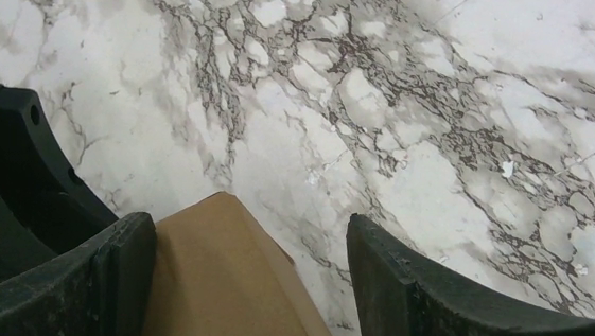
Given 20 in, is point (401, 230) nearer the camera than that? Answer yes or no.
yes
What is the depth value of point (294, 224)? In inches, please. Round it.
~10 in
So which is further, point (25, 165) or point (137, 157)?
point (137, 157)
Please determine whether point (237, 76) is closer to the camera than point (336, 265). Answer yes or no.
no
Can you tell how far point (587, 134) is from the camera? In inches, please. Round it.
~9 in
